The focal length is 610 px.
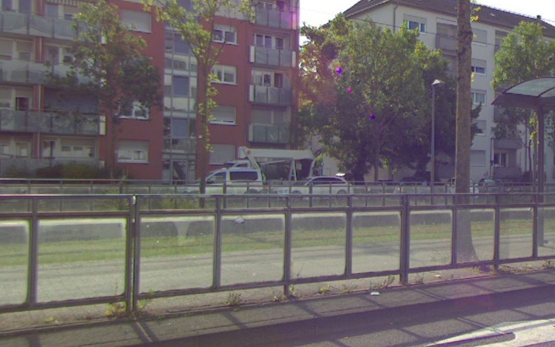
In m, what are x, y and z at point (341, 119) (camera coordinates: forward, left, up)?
(36.86, -3.90, 3.15)

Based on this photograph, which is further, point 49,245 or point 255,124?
point 255,124

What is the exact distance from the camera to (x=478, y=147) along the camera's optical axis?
2081 inches

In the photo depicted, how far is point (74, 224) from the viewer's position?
47.3 ft

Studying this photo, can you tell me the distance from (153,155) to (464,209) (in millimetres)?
34748

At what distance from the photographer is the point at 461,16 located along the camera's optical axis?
803 cm

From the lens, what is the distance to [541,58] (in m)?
22.5

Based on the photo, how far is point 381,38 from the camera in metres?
33.5

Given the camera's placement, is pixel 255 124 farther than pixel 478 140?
No

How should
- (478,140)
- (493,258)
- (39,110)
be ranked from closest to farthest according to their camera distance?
(493,258) → (39,110) → (478,140)

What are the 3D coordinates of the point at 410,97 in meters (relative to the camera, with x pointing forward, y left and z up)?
(32.43, -7.18, 3.97)

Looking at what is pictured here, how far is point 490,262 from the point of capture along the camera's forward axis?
729 centimetres

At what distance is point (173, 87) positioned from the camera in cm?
4479

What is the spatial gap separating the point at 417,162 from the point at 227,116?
14828 millimetres

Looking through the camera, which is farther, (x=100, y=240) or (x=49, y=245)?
(x=100, y=240)

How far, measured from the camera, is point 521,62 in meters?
24.3

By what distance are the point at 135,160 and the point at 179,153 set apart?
279 centimetres

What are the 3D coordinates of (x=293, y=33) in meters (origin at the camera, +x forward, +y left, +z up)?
(45.06, -1.32, 9.86)

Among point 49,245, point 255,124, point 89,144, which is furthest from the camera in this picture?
point 255,124

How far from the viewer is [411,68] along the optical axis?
32.5m

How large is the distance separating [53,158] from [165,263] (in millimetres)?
31715

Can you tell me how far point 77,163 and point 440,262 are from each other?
32.6 m

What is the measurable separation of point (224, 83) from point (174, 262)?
118ft
